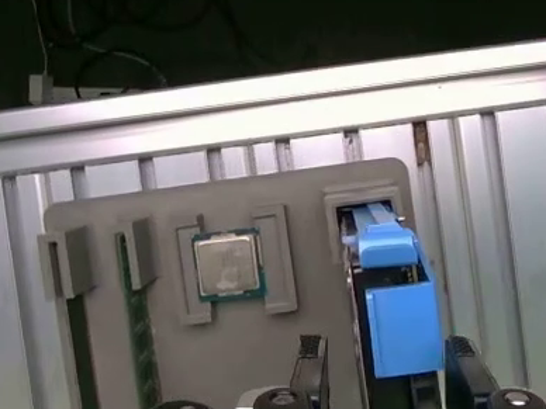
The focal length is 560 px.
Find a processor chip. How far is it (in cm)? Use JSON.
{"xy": [227, 257], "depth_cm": 30.0}
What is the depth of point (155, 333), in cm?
31.3
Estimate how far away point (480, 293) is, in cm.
32.5
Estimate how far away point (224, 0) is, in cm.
114.5
